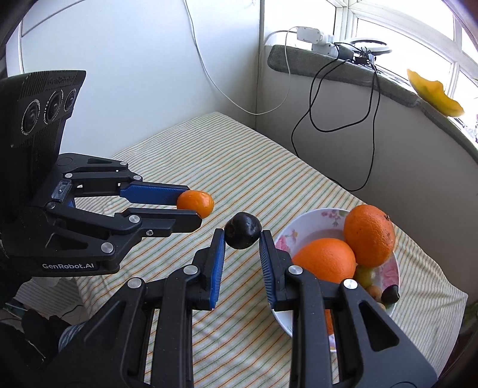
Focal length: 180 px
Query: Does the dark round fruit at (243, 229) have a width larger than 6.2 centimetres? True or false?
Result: False
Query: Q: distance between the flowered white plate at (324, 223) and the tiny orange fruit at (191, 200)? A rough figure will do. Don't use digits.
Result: Seventeen centimetres
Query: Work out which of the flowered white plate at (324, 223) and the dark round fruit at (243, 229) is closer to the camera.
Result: The dark round fruit
